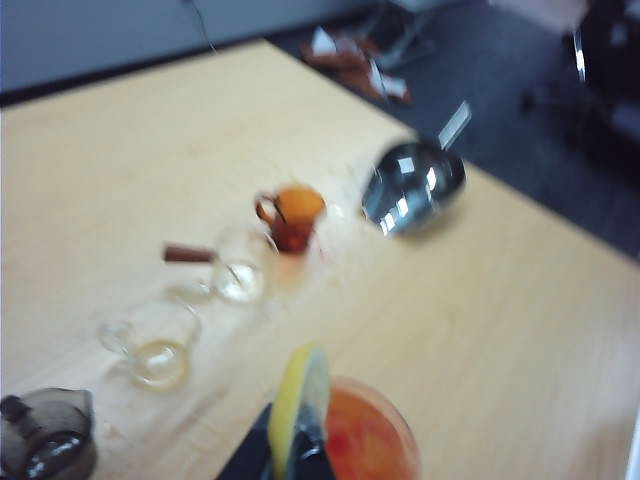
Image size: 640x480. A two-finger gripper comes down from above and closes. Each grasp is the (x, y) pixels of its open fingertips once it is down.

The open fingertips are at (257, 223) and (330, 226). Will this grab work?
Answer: Yes

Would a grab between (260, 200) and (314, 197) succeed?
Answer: No

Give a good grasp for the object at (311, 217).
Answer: [[259, 222], [325, 222]]

